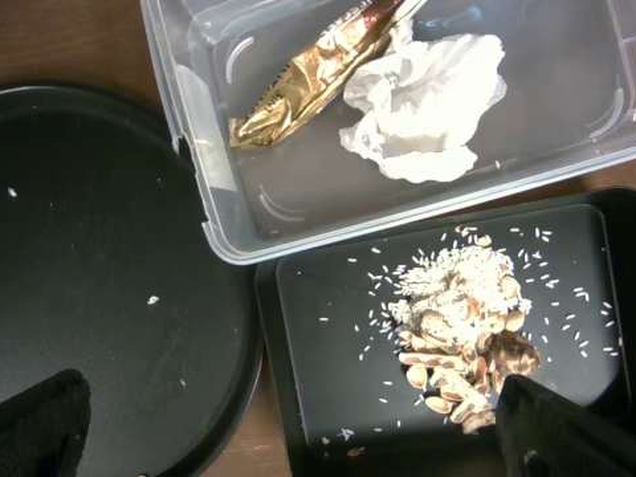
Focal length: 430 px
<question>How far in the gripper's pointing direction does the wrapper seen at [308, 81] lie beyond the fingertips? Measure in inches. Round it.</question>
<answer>10</answer>
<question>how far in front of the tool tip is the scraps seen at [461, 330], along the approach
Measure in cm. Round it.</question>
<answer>19</answer>
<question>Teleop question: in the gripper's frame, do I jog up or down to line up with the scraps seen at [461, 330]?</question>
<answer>down</answer>
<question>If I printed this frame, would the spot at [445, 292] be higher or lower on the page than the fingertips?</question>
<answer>Higher</answer>
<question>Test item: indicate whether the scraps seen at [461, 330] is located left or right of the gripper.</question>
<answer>right</answer>
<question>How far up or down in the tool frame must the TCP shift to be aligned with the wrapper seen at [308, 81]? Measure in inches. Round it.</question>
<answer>2 up</answer>
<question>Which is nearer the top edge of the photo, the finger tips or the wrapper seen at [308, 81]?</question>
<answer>The wrapper seen at [308, 81]</answer>
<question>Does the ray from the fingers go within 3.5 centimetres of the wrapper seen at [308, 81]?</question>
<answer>Nope</answer>
